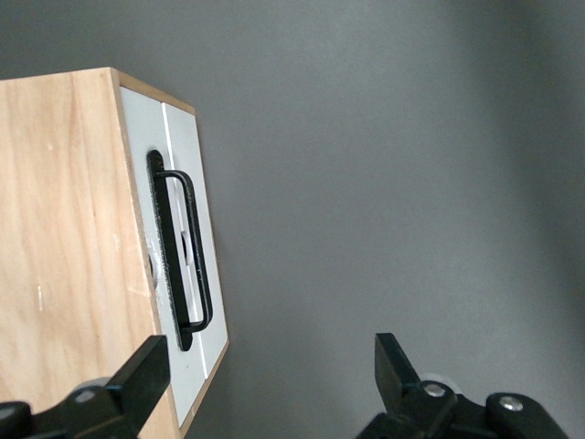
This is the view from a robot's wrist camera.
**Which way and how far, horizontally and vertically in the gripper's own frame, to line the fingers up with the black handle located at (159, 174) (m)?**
left 0.120 metres and up 0.094 metres

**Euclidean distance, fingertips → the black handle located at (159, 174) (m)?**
0.237 metres

